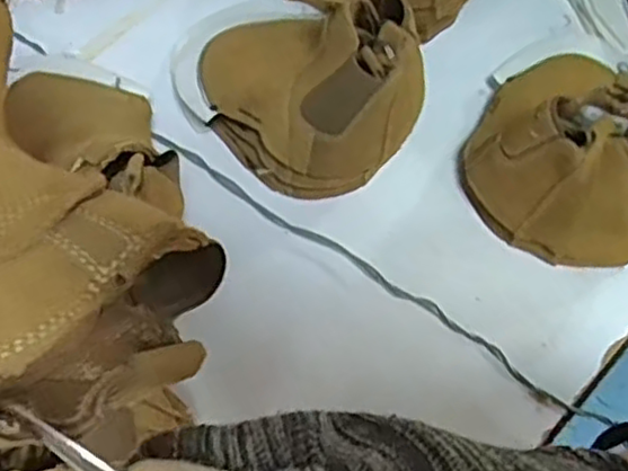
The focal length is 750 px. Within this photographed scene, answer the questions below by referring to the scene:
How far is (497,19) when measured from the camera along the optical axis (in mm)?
826

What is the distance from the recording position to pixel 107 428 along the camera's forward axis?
45.1 cm

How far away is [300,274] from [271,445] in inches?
19.26

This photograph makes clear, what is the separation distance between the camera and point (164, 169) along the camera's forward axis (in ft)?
1.88

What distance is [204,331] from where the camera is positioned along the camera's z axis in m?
0.66

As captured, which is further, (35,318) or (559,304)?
(559,304)

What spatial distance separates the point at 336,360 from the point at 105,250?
0.48 meters

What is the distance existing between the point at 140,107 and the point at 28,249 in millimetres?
519

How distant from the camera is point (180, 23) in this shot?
80.4 cm

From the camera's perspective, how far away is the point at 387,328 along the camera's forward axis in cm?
67.0

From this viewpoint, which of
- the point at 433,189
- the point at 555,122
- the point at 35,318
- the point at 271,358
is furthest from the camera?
the point at 433,189

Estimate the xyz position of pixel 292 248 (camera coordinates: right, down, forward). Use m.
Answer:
(-0.020, 0.012, 0.700)

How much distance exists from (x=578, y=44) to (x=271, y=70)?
0.35 meters

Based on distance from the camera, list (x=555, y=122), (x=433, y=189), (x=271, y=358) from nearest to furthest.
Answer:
(x=555, y=122)
(x=271, y=358)
(x=433, y=189)

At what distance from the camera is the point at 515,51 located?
0.82 metres

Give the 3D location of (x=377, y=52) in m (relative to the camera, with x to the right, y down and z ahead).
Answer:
(0.048, -0.142, 0.586)

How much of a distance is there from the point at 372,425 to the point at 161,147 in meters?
0.58

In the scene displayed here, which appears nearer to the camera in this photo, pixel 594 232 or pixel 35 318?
pixel 35 318

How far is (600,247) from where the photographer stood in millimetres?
668

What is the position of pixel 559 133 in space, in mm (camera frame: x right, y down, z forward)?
(189, -79, 596)

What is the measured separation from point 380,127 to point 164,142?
0.23 m

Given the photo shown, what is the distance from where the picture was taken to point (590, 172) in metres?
0.61

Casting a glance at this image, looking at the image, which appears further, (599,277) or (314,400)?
(599,277)
